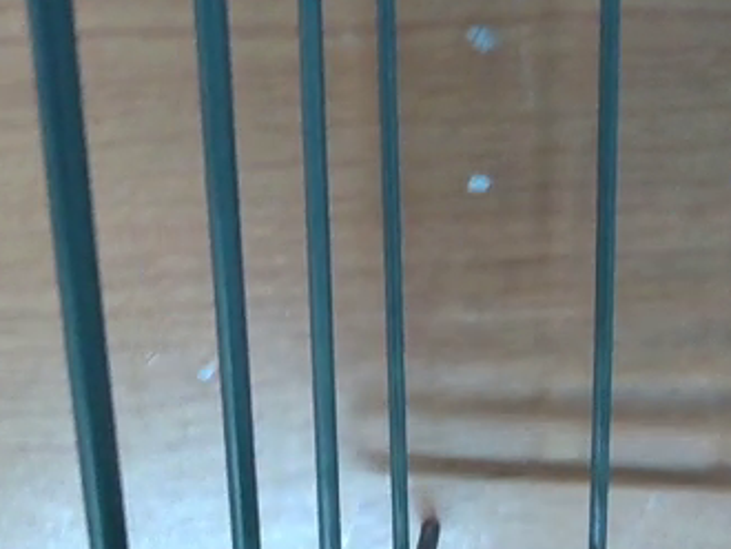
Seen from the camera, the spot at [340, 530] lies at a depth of 15.9 centimetres.
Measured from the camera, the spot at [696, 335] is 14.9 centimetres away.
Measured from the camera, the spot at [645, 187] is 14.5 centimetres away.
